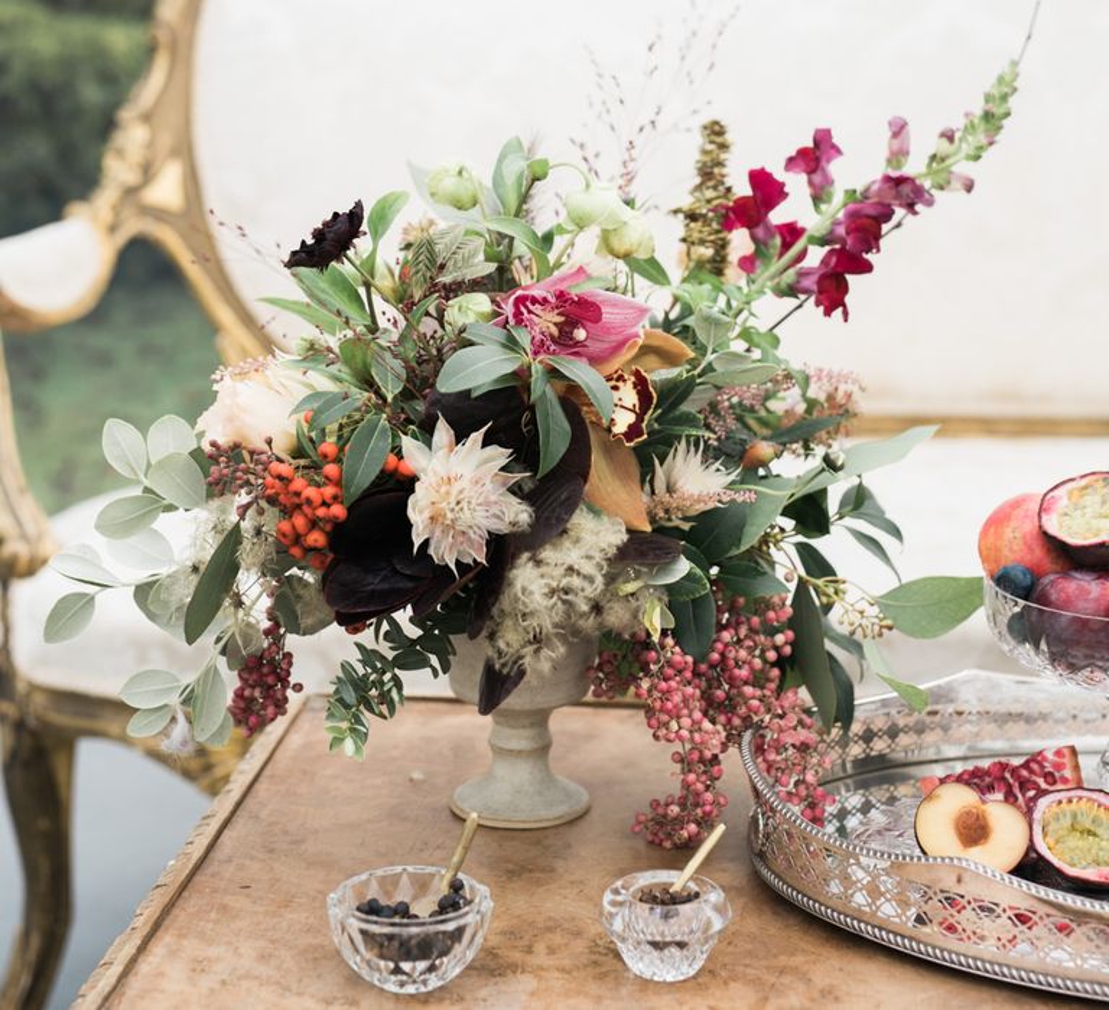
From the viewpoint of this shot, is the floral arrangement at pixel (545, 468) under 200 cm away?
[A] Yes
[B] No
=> A
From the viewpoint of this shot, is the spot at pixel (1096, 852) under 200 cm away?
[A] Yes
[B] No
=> A
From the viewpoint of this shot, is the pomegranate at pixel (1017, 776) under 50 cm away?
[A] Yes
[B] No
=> B
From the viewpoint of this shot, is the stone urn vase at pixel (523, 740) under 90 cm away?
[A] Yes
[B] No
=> B
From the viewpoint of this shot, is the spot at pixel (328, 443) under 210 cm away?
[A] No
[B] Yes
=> B
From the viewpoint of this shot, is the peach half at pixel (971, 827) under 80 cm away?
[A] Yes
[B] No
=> B
